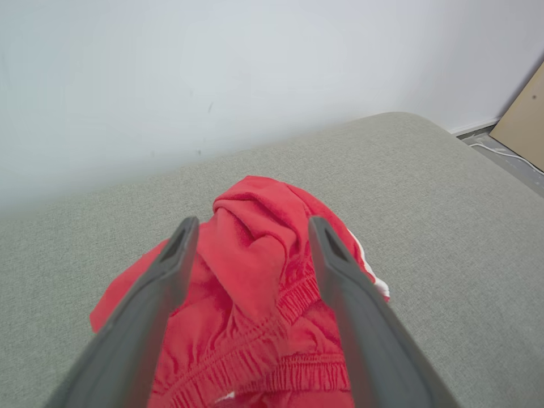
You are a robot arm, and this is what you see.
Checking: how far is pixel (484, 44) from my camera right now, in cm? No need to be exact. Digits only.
79
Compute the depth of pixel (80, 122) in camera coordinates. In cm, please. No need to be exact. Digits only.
40
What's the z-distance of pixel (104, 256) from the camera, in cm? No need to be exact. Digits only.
27
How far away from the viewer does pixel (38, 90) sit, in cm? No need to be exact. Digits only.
34
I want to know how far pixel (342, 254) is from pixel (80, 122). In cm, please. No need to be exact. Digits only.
46
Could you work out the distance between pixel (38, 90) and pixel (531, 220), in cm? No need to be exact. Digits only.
72
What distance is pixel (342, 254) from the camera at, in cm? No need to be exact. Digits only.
9
